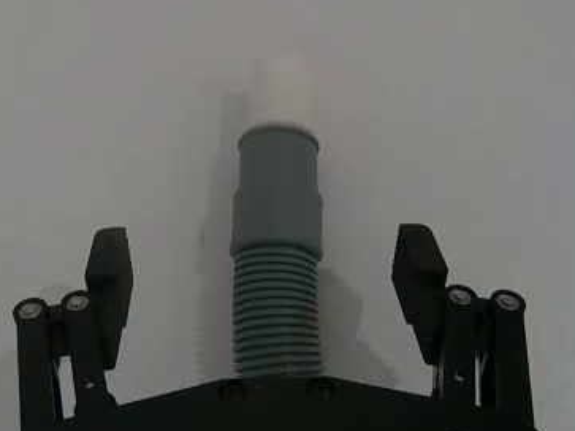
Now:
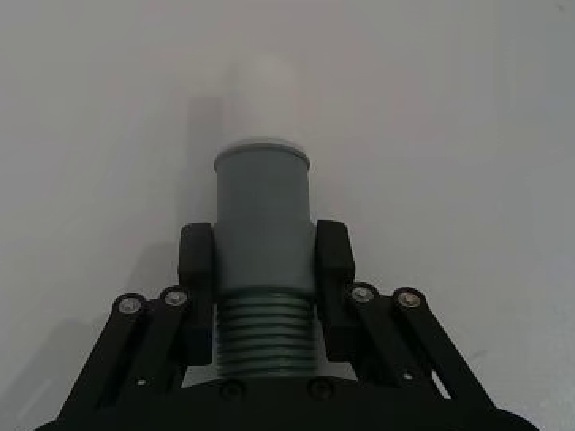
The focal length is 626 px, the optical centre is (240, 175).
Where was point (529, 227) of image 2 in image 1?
[495, 190]
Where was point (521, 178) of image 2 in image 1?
[488, 149]
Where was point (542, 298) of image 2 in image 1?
[507, 250]
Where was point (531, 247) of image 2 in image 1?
[497, 207]
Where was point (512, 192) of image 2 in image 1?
[479, 161]
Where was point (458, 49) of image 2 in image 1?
[429, 43]
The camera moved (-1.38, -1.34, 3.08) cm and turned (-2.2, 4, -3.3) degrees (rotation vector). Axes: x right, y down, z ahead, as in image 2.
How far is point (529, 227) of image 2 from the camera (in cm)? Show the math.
Match in image 1: (495, 190)
Lens distortion: small
Without the rotation = (495, 190) rotated by (2.2, -4, 3.3) degrees = (445, 179)
Disparity in x = 445 - 529 = -84 px
Pixels from centre = 445 - 240 = 205 px
Depth = (focal length · move right - pixels from centre · move ahead) / disparity = (626 · (-1.38) - 205 · 3.08) / (-84) = (-863.88 - 631.4) / (-84) = -1495.28 / (-84) = 17.8 cm
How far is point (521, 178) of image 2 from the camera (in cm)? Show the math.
Match in image 1: (488, 149)
Lens distortion: small
Without the rotation = (488, 149) rotated by (2.2, -4, 3.3) degrees = (441, 139)
Disparity in x = 441 - 521 = -80 px
Pixels from centre = 441 - 240 = 201 px
Depth = (focal length · move right - pixels from centre · move ahead) / disparity = (626 · (-1.38) - 201 · 3.08) / (-80) = (-863.88 - 619.08) / (-80) = -1482.96 / (-80) = 18.5 cm
